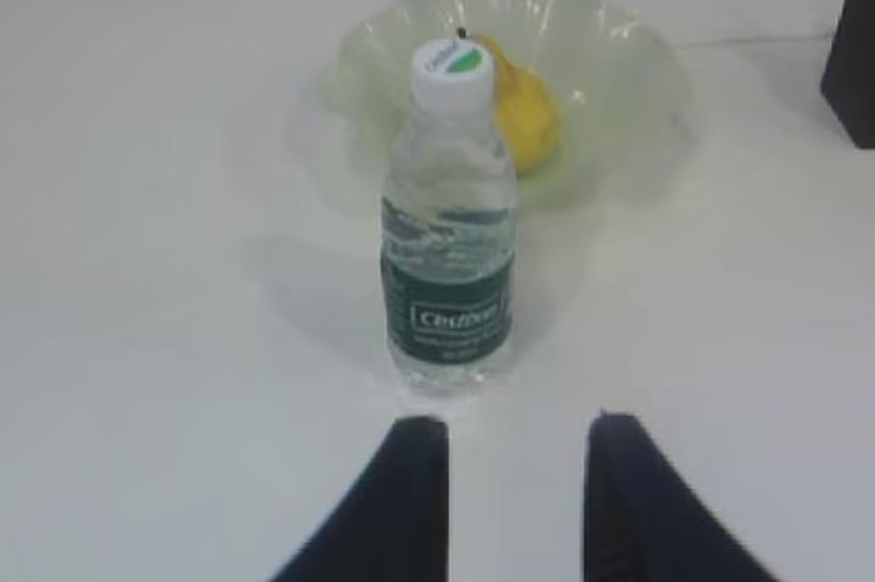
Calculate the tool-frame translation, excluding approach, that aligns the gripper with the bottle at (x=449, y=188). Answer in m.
0.022 meters left, 0.060 meters down
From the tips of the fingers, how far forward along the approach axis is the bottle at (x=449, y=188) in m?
approximately 0.283 meters
